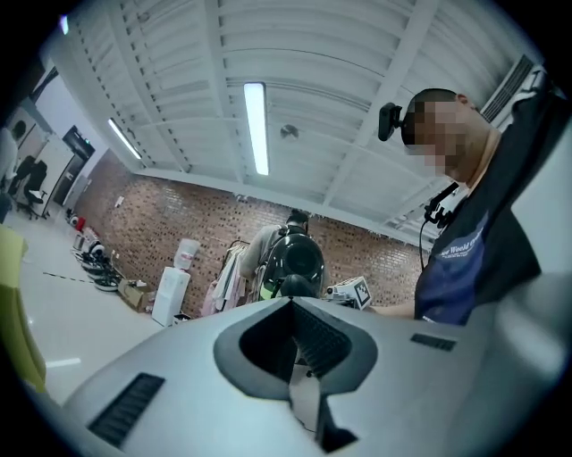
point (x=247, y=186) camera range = 2.5 metres.
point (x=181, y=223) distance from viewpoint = 2.1 metres.
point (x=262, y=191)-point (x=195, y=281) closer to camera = Point (x=195, y=281).
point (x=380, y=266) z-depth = 2.2 metres.
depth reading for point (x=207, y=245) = 2.0 metres.
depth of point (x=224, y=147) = 2.0 metres.
